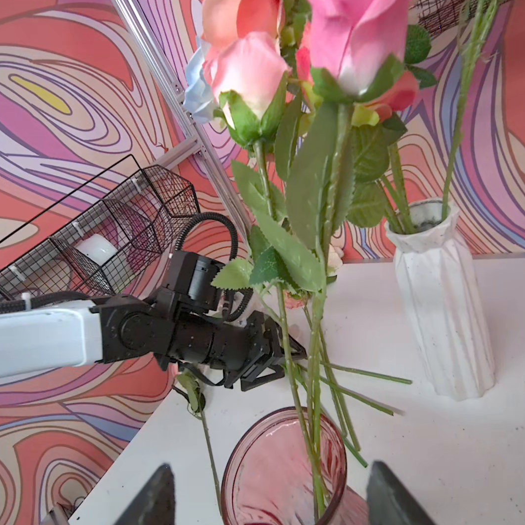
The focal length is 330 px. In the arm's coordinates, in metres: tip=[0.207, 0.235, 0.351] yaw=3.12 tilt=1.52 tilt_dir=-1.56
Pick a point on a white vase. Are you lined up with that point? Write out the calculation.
White vase: pixel (431, 257)
Going straight down, the gripper lands: below the picture
Error right in the picture ≈ 0.129 m
Error up in the picture ≈ 0.247 m
Picture right, in the arm's axes = (cos(yaw), sin(yaw)) = (cos(3.12), sin(3.12)) = (-1.000, 0.022)
Picture up, in the arm's axes = (-sin(yaw), cos(yaw)) = (-0.022, -1.000)
Move = error right × picture right + error up × picture up = 0.129 × (-1.000, 0.022) + 0.247 × (-0.022, -1.000) = (-0.134, -0.244) m
New position = tip + move = (0.207, 0.235) + (-0.134, -0.244) = (0.073, -0.009) m
Distance to move = √((-0.134)² + (-0.244)²) = 0.278 m
Lined up (within 0.02 m)? 0.278 ≥ 0.02, so no
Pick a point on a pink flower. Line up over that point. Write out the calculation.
Pink flower: pixel (359, 23)
Going straight down, the gripper lands: below the picture
Error right in the picture ≈ 0.085 m
Error up in the picture ≈ 0.106 m
Picture right, in the arm's axes = (cos(yaw), sin(yaw)) = (cos(3.12), sin(3.12)) = (-1.000, 0.022)
Picture up, in the arm's axes = (-sin(yaw), cos(yaw)) = (-0.022, -1.000)
Move = error right × picture right + error up × picture up = 0.085 × (-1.000, 0.022) + 0.106 × (-0.022, -1.000) = (-0.087, -0.104) m
New position = tip + move = (0.207, 0.235) + (-0.087, -0.104) = (0.120, 0.131) m
Distance to move = √((-0.087)² + (-0.104)²) = 0.136 m
Already lined up (within 0.02 m)? 0.136 ≥ 0.02, so no
